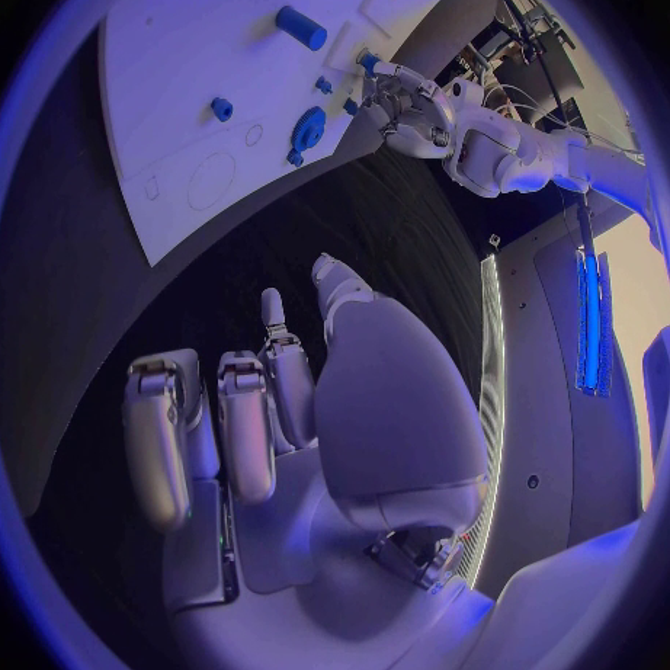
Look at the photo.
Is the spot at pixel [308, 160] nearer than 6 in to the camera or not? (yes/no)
no
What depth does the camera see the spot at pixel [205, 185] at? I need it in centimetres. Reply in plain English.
The distance between the lens and the spot at pixel [205, 185] is 16.1 cm.
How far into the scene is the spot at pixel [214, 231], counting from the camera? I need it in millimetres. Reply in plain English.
From the lens, the spot at pixel [214, 231] is about 257 mm away.
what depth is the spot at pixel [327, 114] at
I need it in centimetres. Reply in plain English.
The camera sees the spot at pixel [327, 114] at a depth of 23.3 cm.
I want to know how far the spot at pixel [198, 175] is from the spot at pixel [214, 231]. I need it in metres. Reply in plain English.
Measured in 3D, the distance from the spot at pixel [198, 175] to the spot at pixel [214, 231] is 0.128 m.
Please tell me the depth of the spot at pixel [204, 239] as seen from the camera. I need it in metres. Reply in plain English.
The spot at pixel [204, 239] has a depth from the camera of 0.244 m.
